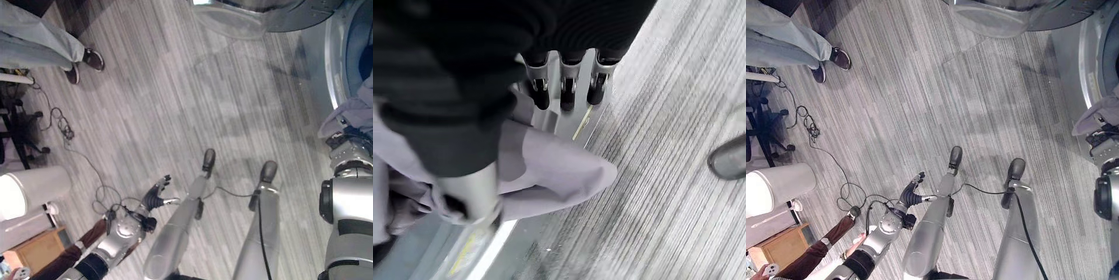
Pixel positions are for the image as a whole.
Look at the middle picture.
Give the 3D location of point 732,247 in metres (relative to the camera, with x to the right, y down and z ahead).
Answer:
(0.292, 0.160, 0.287)

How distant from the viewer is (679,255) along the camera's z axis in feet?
1.008

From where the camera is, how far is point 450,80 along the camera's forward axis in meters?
0.047

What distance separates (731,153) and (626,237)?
229 millimetres

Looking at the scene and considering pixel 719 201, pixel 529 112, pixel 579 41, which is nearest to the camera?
pixel 579 41

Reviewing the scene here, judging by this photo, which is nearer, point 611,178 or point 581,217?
point 611,178

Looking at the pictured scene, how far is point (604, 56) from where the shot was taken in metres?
0.105

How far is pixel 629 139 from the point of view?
36.1cm

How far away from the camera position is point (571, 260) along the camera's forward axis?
354mm

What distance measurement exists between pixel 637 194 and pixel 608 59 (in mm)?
299

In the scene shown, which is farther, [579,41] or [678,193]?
[678,193]

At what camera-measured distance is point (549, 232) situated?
0.375m

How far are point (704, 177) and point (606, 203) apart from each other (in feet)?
0.558

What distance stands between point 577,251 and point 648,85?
1.170 ft

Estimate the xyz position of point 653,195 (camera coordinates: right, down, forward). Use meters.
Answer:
(0.187, 0.086, 0.332)

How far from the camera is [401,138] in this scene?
0.309 feet

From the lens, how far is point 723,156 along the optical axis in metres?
0.311
